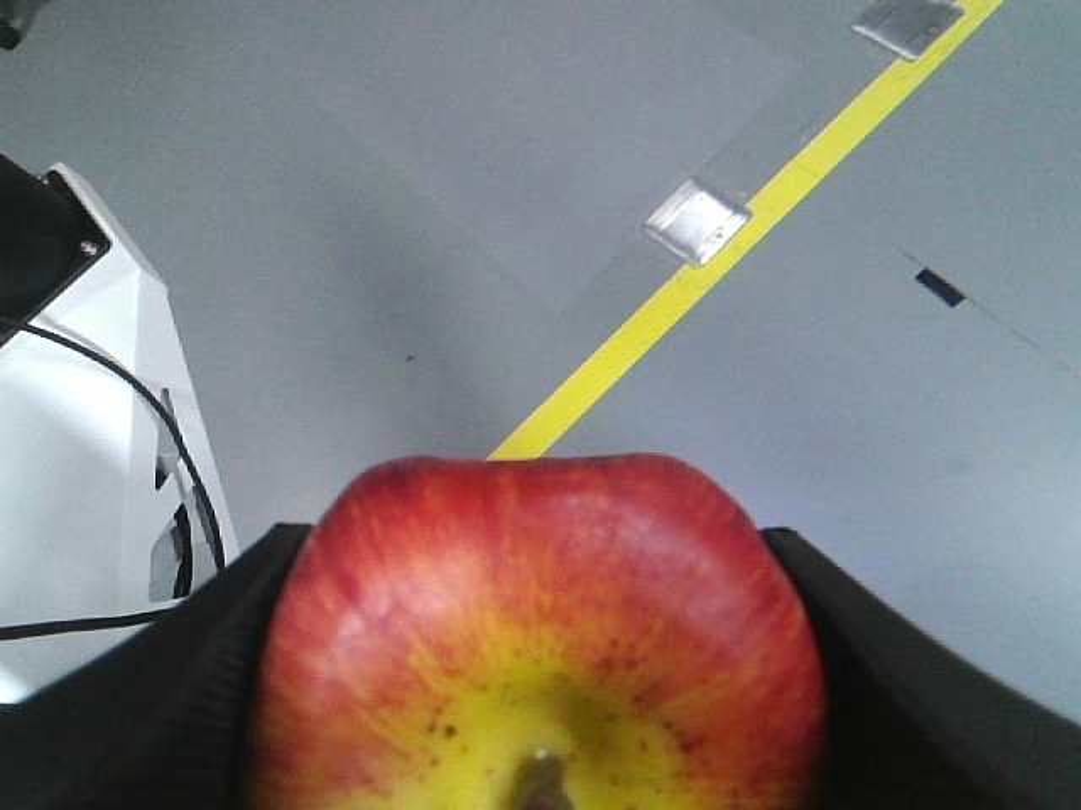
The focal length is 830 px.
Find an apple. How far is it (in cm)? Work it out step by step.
Position in the image: (543, 633)
Edges: (269, 631), (811, 631)
Apparent size = 811 - 269 = 542 px
True size ≈ 6.2 cm
Depth = focal length * true size / apparent size = 830 * 6.2 / 542 = 9.5 cm
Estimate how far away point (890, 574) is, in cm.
104.6
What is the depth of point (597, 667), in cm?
9.3
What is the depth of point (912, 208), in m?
1.23
